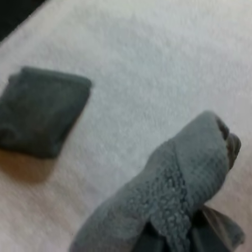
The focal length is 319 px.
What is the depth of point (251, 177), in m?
0.437
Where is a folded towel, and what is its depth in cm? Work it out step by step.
Pixel: (39, 118)
Opposite edges: (26, 152), (47, 69)
Span in pixels = √((47 − 26)² + (152 − 69)²) = 86 px
Real span ≈ 13.8 cm
Distance from the camera = focal length × real span / span in pixels = 319 × 13.8 / 86 = 51.2 cm
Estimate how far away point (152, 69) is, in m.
0.517
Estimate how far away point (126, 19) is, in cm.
56.2
